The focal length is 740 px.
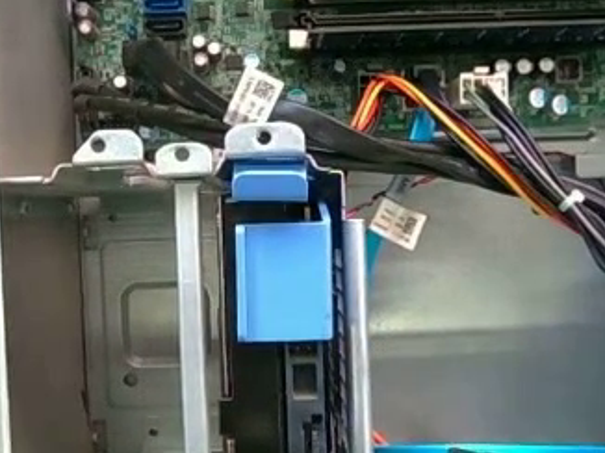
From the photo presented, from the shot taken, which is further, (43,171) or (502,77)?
(502,77)

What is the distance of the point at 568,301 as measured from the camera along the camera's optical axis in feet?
1.070

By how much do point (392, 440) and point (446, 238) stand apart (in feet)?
0.301

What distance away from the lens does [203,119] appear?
0.243m

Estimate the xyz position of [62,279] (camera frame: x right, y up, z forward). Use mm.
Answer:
(-93, -20, 281)

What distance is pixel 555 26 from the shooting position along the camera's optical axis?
27.7 cm

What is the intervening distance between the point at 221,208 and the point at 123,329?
167 millimetres

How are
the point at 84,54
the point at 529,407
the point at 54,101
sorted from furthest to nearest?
the point at 529,407, the point at 84,54, the point at 54,101

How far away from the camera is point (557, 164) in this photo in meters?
0.316

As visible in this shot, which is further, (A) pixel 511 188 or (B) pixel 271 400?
(A) pixel 511 188

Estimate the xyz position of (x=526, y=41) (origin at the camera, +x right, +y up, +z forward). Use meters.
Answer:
(0.090, 0.075, 0.298)

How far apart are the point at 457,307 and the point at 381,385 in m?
0.048

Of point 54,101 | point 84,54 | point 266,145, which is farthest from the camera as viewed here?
point 84,54

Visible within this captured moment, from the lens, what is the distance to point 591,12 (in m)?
0.298

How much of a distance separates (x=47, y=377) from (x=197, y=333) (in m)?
0.111

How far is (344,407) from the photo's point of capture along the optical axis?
17.3 centimetres

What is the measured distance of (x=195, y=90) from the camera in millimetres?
239

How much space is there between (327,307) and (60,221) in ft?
0.509

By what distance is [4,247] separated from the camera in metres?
0.217

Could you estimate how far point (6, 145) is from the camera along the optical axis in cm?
20.4

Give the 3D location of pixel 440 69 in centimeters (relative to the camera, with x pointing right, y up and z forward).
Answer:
(5.4, 6.2, 29.1)

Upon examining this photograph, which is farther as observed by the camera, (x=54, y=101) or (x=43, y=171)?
(x=54, y=101)
